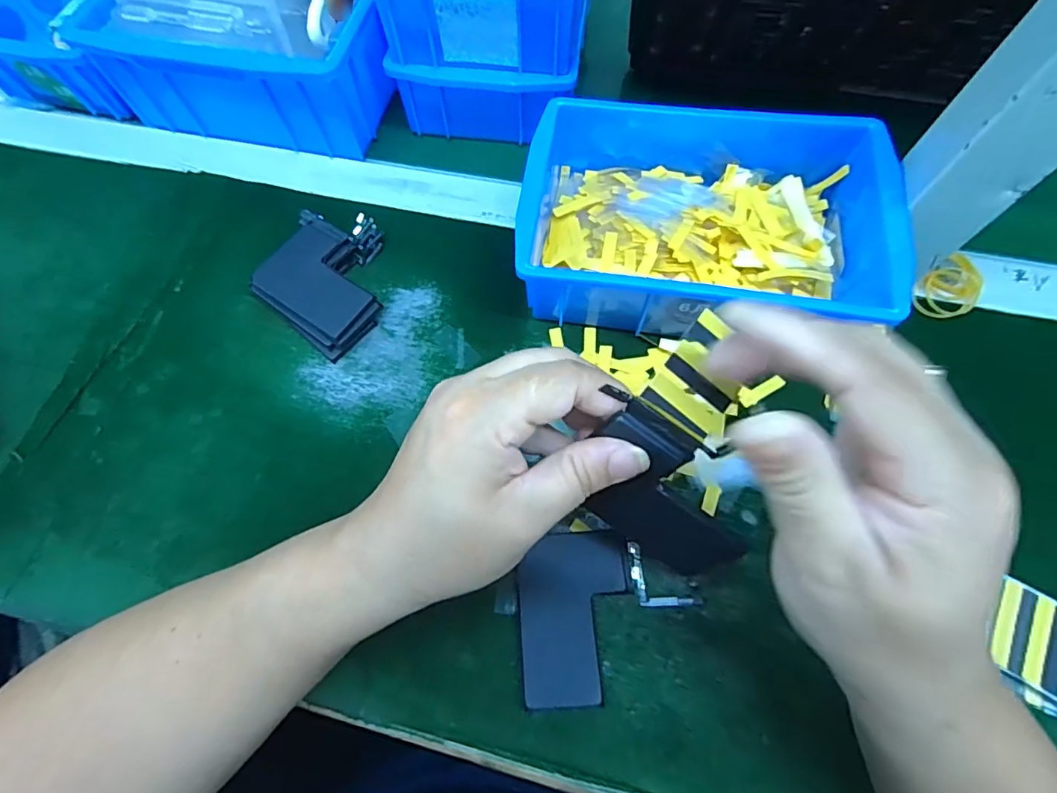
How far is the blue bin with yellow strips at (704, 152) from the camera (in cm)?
32.4
